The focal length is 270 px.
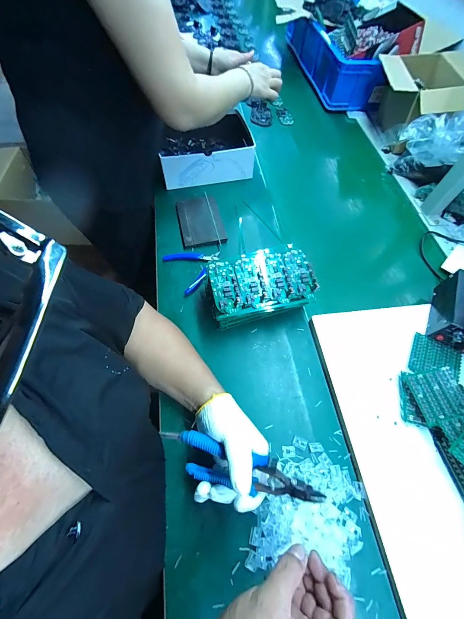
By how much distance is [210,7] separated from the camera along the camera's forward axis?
1.186 metres

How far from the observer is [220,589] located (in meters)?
0.353

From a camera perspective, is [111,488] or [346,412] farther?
[346,412]

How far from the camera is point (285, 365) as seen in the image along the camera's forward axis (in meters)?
0.503

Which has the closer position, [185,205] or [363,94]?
[185,205]

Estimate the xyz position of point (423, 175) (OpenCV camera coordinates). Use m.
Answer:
(0.546, -0.382, 0.775)

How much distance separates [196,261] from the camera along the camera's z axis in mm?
599

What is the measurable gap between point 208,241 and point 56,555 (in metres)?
0.538

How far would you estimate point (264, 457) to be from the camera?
33.8cm

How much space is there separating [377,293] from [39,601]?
1093 millimetres

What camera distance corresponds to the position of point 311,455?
0.431 metres

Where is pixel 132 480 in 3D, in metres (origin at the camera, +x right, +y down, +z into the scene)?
(-0.108, 0.185, 0.294)

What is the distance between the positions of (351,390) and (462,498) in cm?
20.8

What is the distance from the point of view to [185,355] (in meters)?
0.434

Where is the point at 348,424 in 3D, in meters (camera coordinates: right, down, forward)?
(0.198, 0.195, 0.460)

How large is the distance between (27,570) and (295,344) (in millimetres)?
443

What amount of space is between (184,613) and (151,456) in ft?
0.633

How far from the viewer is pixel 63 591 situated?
0.191 meters

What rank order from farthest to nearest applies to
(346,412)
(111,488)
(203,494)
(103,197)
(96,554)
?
(103,197) > (346,412) > (203,494) > (111,488) > (96,554)

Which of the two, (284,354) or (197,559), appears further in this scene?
(284,354)

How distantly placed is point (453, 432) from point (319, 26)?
1.238 metres

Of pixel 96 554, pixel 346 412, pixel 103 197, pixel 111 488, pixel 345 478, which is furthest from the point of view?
pixel 103 197

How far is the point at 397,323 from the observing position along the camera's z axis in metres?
0.531
